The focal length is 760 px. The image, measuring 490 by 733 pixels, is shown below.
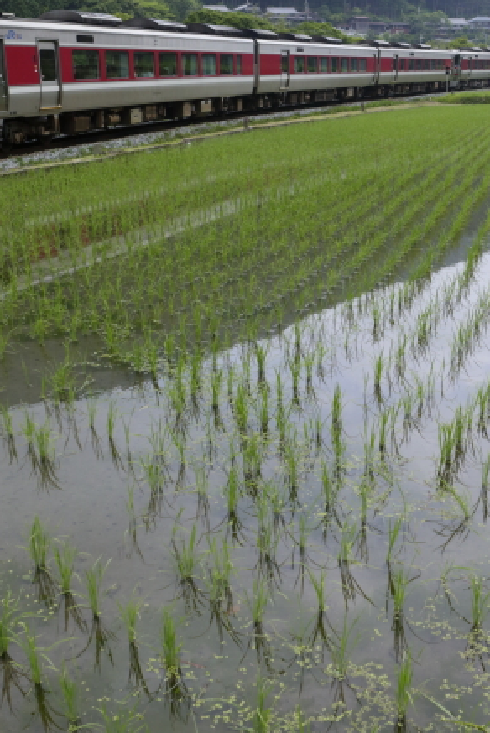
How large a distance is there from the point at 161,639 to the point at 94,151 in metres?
14.8

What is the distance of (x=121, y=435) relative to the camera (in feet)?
14.4

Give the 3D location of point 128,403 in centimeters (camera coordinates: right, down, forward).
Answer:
(-73, 23, 480)

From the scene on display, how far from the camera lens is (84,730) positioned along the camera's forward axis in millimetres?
2342

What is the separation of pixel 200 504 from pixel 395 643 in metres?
1.24

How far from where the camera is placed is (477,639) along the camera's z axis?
270cm

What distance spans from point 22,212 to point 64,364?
533cm

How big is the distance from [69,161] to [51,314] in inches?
362

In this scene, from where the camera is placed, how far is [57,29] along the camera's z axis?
50.9ft

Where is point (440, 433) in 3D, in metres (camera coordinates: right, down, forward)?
(1.08, 0.37, 4.22)

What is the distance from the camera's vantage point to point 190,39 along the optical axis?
21.0m

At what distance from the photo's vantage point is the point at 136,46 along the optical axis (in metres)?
18.4

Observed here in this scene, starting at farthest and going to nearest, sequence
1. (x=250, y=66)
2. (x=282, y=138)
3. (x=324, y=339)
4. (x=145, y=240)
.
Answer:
(x=250, y=66)
(x=282, y=138)
(x=145, y=240)
(x=324, y=339)

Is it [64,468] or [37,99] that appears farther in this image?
[37,99]

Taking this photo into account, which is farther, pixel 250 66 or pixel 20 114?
pixel 250 66

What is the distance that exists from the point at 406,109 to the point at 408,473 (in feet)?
97.3

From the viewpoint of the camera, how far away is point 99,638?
274cm

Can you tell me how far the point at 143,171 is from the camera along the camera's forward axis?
13.2m

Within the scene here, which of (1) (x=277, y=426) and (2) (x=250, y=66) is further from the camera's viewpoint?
(2) (x=250, y=66)

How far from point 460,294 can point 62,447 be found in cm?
426

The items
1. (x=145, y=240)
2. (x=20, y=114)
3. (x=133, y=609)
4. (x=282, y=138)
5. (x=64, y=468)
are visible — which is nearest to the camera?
(x=133, y=609)

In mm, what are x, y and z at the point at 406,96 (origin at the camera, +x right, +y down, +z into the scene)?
(8821, -14695, 42141)

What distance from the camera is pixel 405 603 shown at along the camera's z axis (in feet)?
9.58
